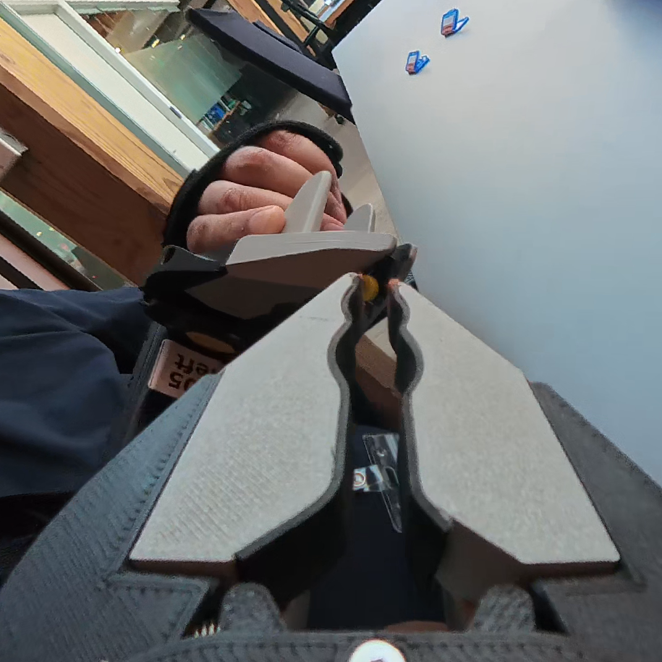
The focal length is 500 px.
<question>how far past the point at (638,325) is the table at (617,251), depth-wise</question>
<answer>3 centimetres</answer>
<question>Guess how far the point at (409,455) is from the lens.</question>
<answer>8 centimetres</answer>
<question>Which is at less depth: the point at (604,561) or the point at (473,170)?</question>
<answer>the point at (604,561)</answer>
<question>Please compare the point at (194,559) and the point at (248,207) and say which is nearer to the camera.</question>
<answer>the point at (194,559)</answer>
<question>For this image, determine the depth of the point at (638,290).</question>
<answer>18 centimetres</answer>
